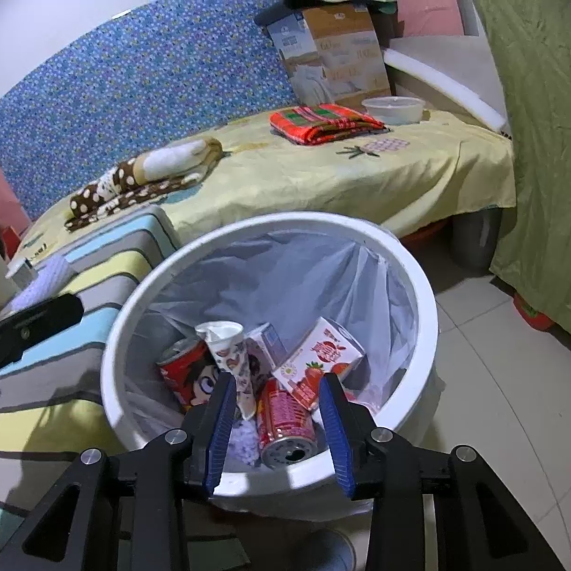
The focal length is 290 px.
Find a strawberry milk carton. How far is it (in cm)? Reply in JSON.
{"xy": [329, 347], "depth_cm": 24.5}
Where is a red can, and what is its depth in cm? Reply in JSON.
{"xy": [287, 440], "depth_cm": 21.9}
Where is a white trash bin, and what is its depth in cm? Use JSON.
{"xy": [303, 491], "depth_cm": 11.4}
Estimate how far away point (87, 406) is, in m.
0.179
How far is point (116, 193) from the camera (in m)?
0.701
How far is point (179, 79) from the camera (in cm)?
99.3
